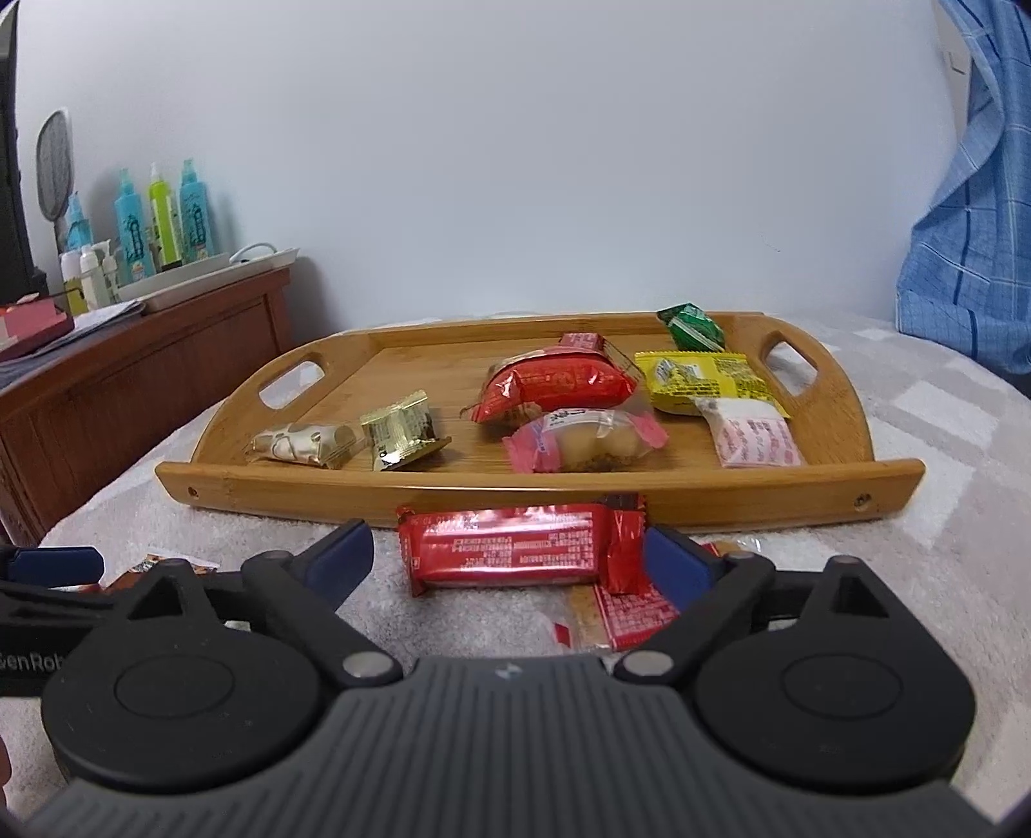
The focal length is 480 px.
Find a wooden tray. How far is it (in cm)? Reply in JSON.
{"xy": [374, 368], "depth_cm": 38.2}
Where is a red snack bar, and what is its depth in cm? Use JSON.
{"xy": [571, 542], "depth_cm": 15.3}
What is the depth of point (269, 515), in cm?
21.2
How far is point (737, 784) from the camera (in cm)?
3.4
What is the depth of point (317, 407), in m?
0.318
